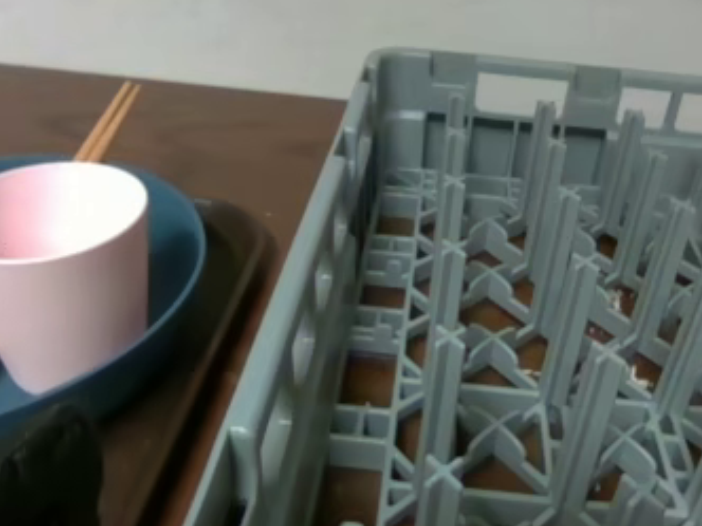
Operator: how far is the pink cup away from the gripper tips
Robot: 27 centimetres.
